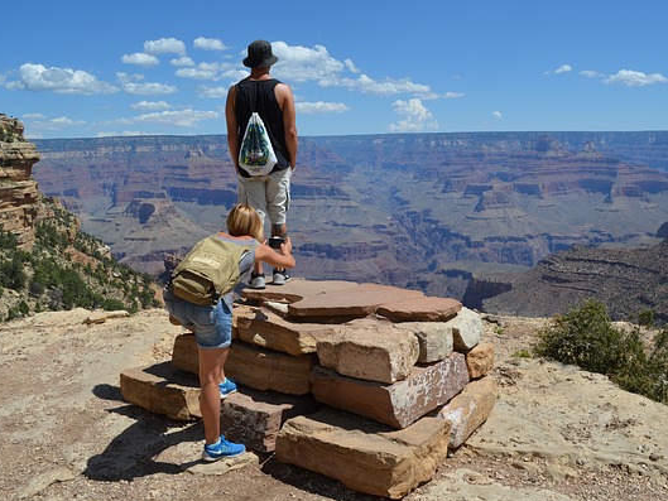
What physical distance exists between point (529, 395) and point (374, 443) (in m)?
3.50

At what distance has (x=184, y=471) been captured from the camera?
5943mm

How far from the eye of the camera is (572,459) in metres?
6.31

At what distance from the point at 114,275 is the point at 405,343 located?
30872 millimetres

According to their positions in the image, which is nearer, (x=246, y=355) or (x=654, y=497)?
(x=654, y=497)

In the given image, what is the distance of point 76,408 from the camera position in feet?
25.8

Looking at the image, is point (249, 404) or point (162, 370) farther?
point (162, 370)

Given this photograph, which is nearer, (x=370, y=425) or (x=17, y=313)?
(x=370, y=425)

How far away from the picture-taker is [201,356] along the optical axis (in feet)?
18.6

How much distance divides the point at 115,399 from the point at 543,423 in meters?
5.55

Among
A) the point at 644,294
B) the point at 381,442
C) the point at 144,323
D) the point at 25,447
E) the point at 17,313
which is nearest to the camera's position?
the point at 381,442

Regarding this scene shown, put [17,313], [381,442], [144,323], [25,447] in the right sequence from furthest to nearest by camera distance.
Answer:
[17,313], [144,323], [25,447], [381,442]

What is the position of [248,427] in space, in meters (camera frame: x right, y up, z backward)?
(-0.91, -1.87, -6.34)

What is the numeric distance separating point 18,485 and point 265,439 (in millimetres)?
2423

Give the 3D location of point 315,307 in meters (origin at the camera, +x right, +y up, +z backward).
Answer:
(-0.22, -0.66, -6.94)

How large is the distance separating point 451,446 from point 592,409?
7.92 feet

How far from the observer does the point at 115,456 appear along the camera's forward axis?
6493 mm

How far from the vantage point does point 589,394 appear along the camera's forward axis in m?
8.16

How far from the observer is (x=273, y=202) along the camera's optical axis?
7713 mm

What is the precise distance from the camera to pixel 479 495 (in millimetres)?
5520

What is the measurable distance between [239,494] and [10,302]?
2035 cm

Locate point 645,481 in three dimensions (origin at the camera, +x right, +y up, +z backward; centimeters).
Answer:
(317, -235, -601)

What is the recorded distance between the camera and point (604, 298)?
76535 mm
